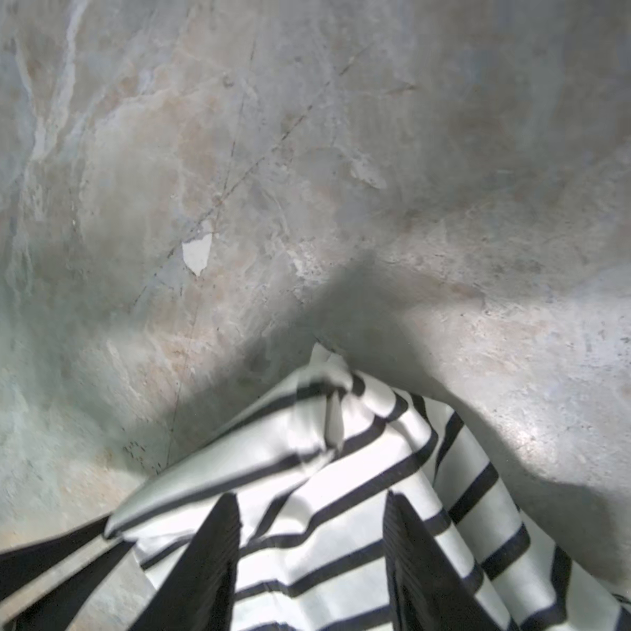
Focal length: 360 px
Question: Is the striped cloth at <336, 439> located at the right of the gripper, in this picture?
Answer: Yep

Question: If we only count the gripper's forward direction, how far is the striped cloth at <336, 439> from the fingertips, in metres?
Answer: 0.028 m

